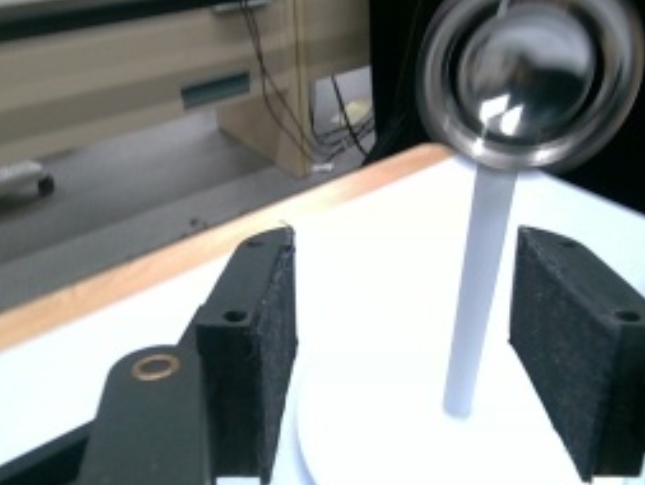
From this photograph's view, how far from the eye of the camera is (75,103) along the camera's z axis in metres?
1.396

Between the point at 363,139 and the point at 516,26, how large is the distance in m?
1.901

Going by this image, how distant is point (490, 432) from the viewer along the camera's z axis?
1.149ft

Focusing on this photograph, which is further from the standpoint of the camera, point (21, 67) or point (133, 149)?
point (133, 149)

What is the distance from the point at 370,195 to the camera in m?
0.611

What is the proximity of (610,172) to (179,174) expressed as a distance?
138.6cm

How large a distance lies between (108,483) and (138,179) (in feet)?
6.681

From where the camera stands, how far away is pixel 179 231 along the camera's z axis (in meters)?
1.708

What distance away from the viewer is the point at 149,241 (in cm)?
167.1

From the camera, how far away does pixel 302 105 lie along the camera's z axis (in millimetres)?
1800

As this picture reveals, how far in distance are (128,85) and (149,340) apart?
117.5 centimetres

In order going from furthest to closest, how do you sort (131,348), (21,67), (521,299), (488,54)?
(21,67), (131,348), (488,54), (521,299)

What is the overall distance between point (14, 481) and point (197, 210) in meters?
1.781

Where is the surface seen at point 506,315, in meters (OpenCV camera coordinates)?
(0.151, 0.059, 0.447)

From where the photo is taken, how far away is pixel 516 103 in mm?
217

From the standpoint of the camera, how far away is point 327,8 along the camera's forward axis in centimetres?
168.9

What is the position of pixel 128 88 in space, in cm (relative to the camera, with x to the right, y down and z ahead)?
(-50.1, -40.0, 145.2)

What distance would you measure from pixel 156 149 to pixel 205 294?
1.811 m

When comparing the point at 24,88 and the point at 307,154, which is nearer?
the point at 24,88

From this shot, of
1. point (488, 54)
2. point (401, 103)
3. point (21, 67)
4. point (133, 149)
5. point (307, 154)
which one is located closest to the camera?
point (488, 54)

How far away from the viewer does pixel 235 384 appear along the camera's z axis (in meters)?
0.074

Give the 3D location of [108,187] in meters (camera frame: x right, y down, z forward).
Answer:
(-0.736, -0.189, 1.937)

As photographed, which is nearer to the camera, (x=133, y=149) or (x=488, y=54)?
(x=488, y=54)
